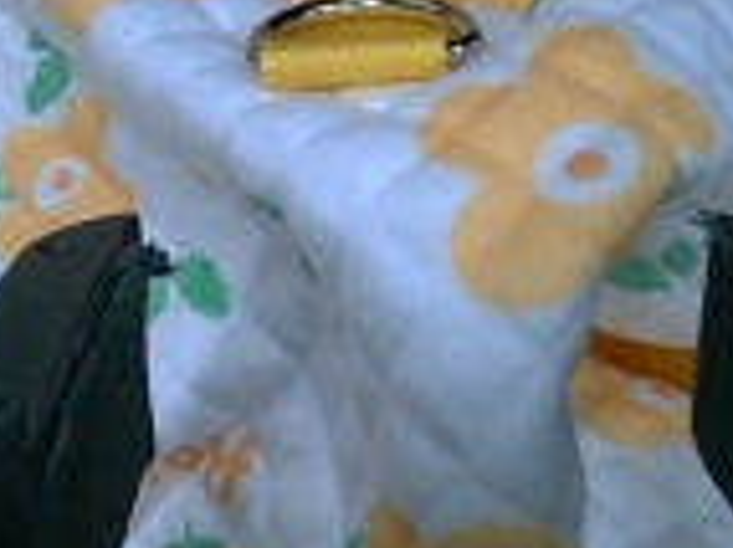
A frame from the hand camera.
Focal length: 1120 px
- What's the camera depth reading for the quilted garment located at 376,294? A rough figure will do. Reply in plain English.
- Around 88 millimeters.
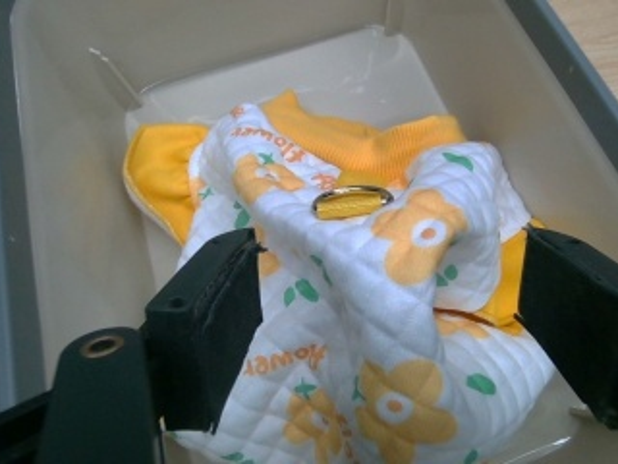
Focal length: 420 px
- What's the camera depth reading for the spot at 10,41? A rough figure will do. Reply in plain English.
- Around 164 millimeters.
